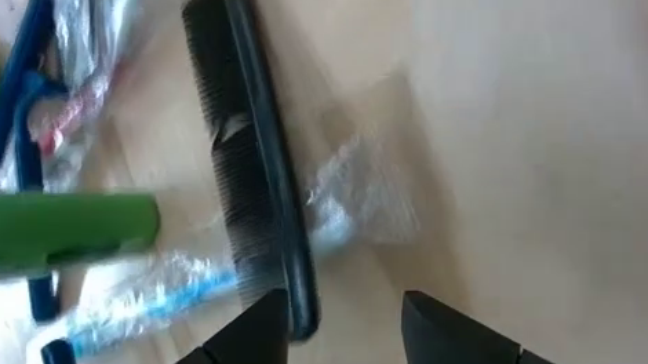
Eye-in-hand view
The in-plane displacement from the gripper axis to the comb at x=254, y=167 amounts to 3 cm left and 3 cm up.
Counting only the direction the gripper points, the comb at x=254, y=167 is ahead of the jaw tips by 5 cm.
